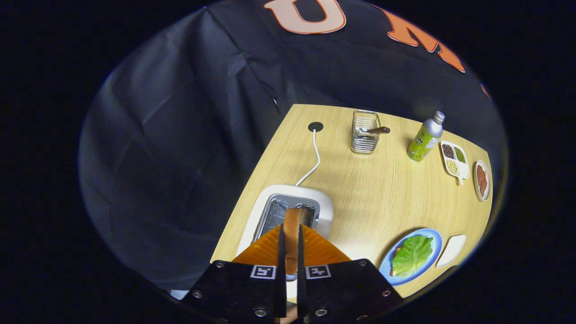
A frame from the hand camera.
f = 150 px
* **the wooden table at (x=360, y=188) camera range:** 0.358 meters.
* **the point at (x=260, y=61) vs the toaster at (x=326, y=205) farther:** The point at (x=260, y=61).
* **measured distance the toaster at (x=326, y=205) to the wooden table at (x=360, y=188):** 0.206 meters.
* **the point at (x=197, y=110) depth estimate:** 0.528 meters.
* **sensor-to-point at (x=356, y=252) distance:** 0.269 meters.
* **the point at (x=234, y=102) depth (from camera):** 0.658 meters.
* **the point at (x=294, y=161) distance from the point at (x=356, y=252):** 0.346 meters.
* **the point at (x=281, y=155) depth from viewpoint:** 0.484 meters.
